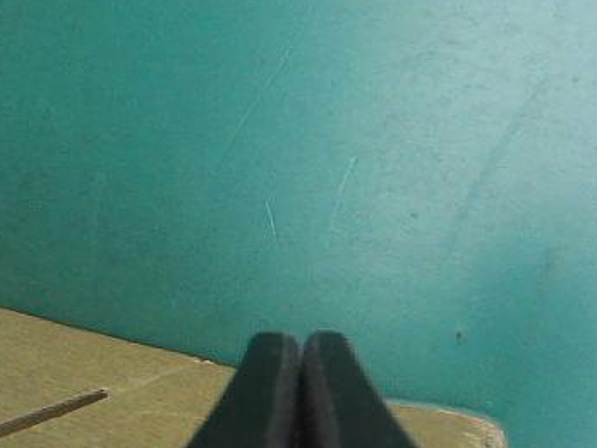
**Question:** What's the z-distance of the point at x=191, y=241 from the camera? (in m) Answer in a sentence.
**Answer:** Relative to the camera, the point at x=191, y=241 sits at a depth of 0.311 m.

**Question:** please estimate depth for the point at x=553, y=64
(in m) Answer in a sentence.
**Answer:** From the lens, the point at x=553, y=64 is about 0.274 m away.

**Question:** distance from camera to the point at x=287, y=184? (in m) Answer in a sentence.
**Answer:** The distance between the lens and the point at x=287, y=184 is 0.302 m.

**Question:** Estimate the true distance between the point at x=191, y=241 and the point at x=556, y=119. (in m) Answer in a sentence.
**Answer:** Measured in 3D, the distance from the point at x=191, y=241 to the point at x=556, y=119 is 0.134 m.

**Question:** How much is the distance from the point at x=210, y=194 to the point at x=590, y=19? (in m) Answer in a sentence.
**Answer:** Going straight from the point at x=210, y=194 to the point at x=590, y=19 covers 0.143 m.

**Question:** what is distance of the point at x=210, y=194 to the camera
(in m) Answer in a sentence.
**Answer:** In camera coordinates, the point at x=210, y=194 has a depth of 0.310 m.

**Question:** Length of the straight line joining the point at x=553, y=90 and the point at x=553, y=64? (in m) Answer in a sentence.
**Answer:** The actual distance between the point at x=553, y=90 and the point at x=553, y=64 is close to 0.008 m.

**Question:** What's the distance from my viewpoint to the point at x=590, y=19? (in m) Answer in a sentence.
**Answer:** The point at x=590, y=19 sits 0.270 m from the camera.

